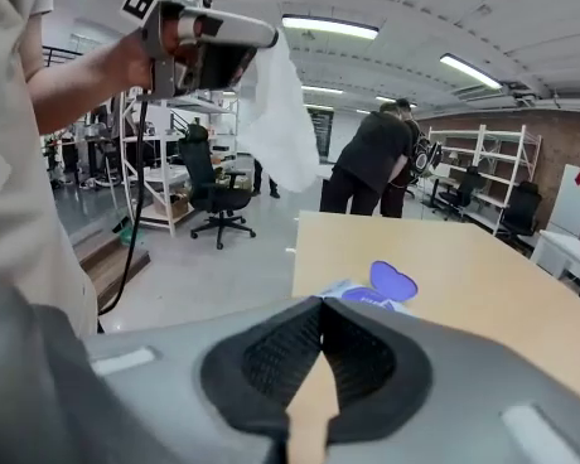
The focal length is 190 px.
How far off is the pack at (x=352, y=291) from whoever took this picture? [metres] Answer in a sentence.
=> The pack at (x=352, y=291) sits about 0.35 m away.
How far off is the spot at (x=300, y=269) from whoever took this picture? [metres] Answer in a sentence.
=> The spot at (x=300, y=269) sits about 0.50 m away.
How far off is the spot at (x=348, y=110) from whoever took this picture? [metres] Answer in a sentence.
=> The spot at (x=348, y=110) sits about 4.51 m away.
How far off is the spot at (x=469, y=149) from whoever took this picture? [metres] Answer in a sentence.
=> The spot at (x=469, y=149) sits about 3.13 m away.
